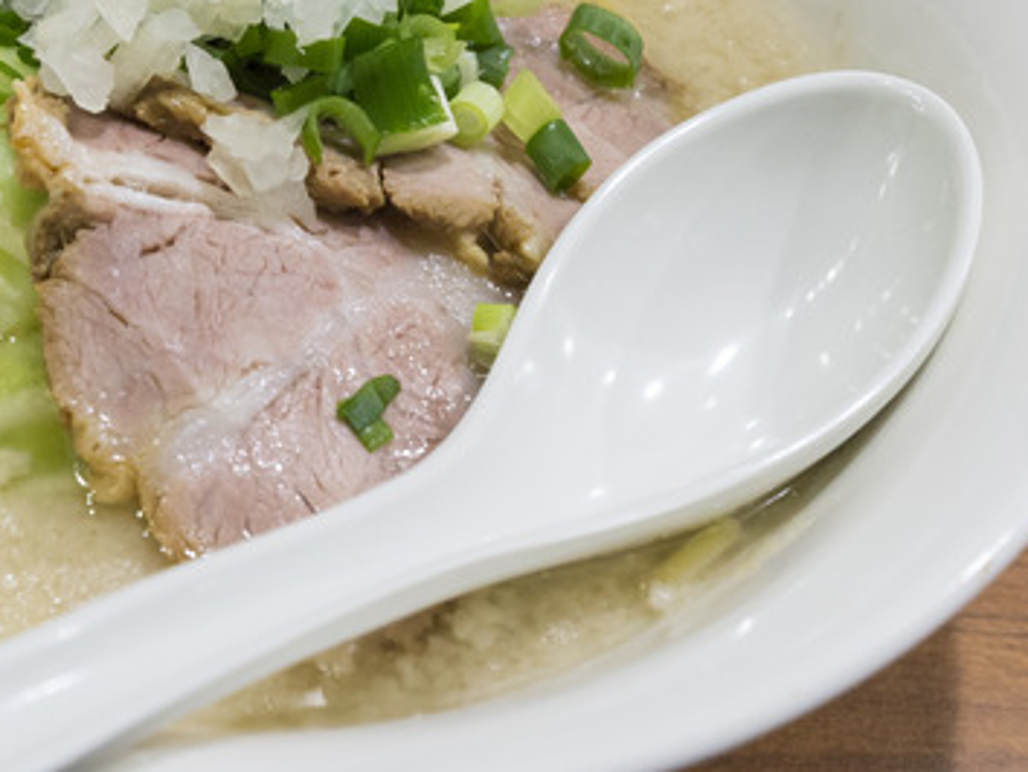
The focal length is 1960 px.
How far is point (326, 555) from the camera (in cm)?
18.8
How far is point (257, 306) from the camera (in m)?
0.236
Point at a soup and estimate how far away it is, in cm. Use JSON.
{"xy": [4, 471], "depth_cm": 23.7}
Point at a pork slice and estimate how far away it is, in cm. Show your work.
Pixel: (227, 338)
Edge pixels: (36, 227), (431, 448)
Apparent size = √((431 − 36)² + (448 − 227)²) = 453 px
Real size ≈ 5.4 cm
Distance = focal length × real size / apparent size = 1960 × 5.4 / 453 = 23.4 cm
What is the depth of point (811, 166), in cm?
23.7
